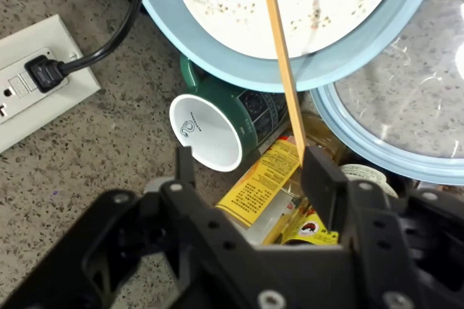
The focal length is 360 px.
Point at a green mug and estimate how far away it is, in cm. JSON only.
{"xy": [225, 116], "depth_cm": 30.7}
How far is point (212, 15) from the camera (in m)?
0.31
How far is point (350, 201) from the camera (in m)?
0.12
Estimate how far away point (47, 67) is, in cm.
25.4
